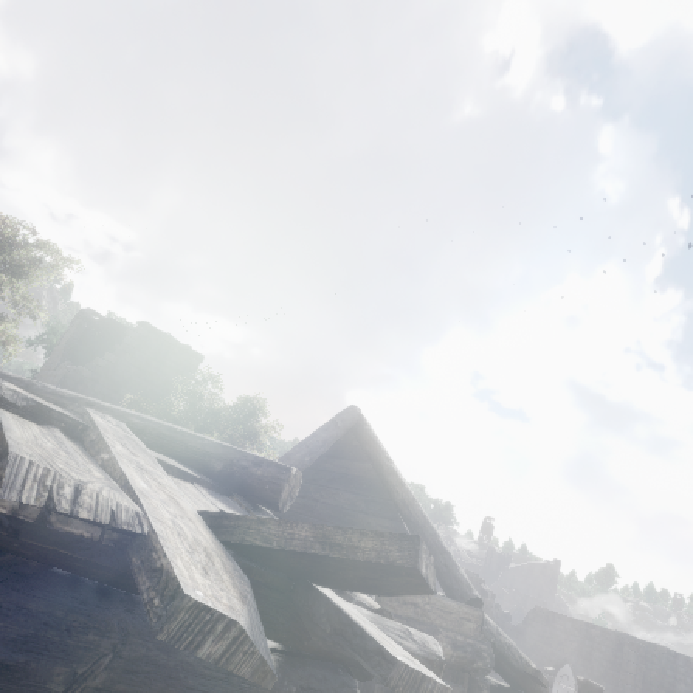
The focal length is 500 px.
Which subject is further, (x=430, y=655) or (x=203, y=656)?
(x=430, y=655)

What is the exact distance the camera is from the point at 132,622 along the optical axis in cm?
229

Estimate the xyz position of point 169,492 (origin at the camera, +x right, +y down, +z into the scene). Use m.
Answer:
(-0.94, 0.78, 2.65)

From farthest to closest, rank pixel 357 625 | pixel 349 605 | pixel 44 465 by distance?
pixel 349 605 → pixel 357 625 → pixel 44 465

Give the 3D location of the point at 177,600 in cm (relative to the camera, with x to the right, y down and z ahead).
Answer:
(-48, 73, 142)

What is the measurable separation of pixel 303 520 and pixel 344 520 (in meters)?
1.39

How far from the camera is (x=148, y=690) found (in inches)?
87.7

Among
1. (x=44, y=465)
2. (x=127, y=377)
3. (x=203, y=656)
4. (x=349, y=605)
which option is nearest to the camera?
(x=203, y=656)

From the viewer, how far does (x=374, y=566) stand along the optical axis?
2.09 metres

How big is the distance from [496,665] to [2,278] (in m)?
19.5

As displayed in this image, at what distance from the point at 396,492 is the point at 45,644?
7.94 m

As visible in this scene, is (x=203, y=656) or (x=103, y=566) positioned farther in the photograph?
(x=103, y=566)

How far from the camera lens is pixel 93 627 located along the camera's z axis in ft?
7.02

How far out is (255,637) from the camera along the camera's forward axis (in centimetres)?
162

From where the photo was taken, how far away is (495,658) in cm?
772

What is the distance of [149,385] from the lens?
89.6 feet

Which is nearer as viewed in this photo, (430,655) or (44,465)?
(44,465)

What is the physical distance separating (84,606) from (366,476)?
8.67 metres

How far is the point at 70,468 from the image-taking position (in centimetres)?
200

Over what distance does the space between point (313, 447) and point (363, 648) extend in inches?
298

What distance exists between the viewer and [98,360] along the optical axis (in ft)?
83.9

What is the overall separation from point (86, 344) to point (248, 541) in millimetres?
31960

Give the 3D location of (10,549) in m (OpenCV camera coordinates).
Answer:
(-1.26, 0.77, 1.88)
